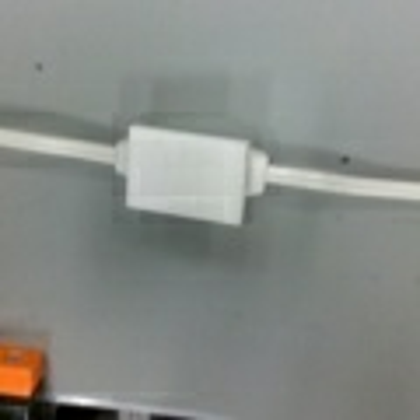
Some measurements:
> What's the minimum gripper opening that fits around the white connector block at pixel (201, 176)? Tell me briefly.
Best guess: 3.0 centimeters.
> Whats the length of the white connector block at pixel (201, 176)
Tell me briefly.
That's around 4.6 centimeters.
